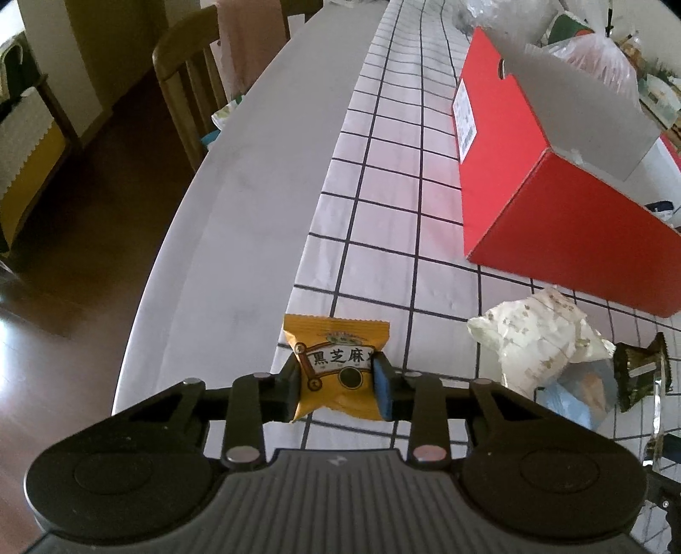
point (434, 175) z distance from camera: 248 mm
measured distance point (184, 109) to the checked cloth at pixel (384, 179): 471 mm
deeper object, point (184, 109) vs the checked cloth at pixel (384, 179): point (184, 109)
